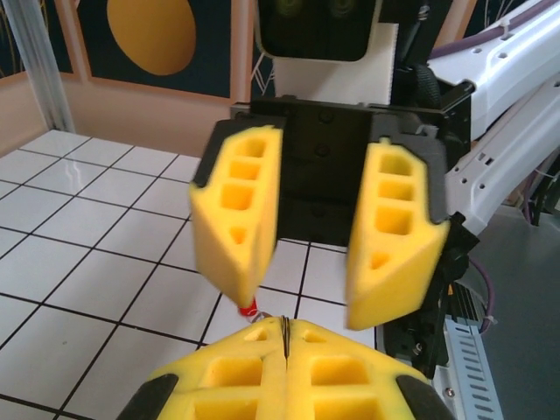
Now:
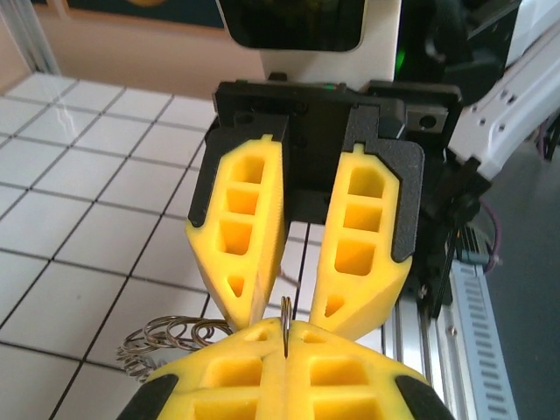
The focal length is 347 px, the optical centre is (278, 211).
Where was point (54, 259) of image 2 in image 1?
[44, 303]
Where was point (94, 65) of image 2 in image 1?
[106, 125]
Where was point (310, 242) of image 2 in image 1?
[303, 296]
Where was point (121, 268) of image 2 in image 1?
[111, 315]
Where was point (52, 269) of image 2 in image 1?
[41, 314]
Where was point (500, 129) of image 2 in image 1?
[481, 187]
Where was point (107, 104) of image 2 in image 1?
[115, 160]
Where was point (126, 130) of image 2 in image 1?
[130, 184]
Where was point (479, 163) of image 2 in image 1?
[463, 218]
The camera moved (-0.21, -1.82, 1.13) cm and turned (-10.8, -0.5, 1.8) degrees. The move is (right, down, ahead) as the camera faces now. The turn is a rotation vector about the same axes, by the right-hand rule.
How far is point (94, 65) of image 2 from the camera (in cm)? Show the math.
In image 1: (106, 125)
Lens distortion: small
With the camera's turn undone = (106, 125) rotated by (10.8, 0.5, -1.8) degrees = (95, 58)
Shift in y = 58 - 65 = -7 px, too small to triangulate
Estimated depth: about 73.1 cm
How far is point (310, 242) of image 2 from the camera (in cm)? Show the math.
In image 1: (303, 296)
Lens distortion: small
With the camera's turn undone = (303, 296) rotated by (10.8, 0.5, -1.8) degrees = (307, 228)
Shift in y = 228 - 242 = -14 px
Pixels from centre = 228 - 211 = 17 px
Depth = (focal length * move down - pixels from centre * move ahead) / shift = (347 * (-1.82) - 17 * 1.13) / (-14) = (-631.54 - 19.21) / (-14) = -650.75 / (-14) = 46.5 cm
